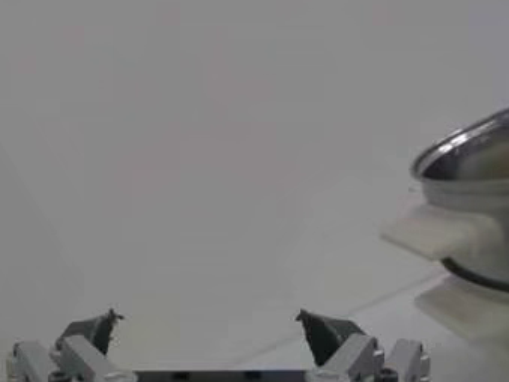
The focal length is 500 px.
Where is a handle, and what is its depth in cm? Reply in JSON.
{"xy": [442, 233], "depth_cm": 32.1}
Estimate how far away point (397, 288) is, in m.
0.686
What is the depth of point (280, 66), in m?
0.623
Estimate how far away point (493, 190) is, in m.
0.292
